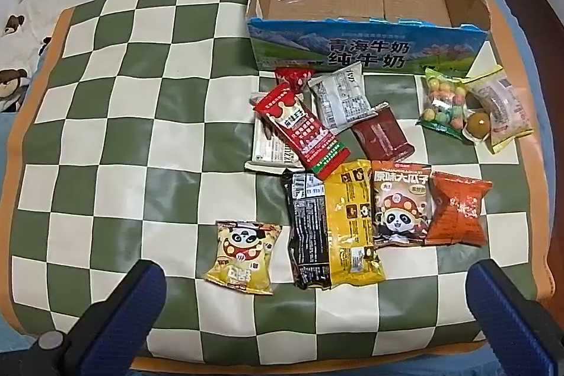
From this photo, how wide is the red packet at (304, 134)? Tell me briefly.
=> About 4.5 cm.
Does the red packet at (304, 134) or the blue cardboard box at (396, 0) sit farther from the camera? Answer in a sentence.
=> I'd go with the blue cardboard box.
If you measured the red packet at (304, 134) with a tape, what would you get along its longest side? Answer in a sentence.
=> I make the red packet at (304, 134) about 12.1 cm.
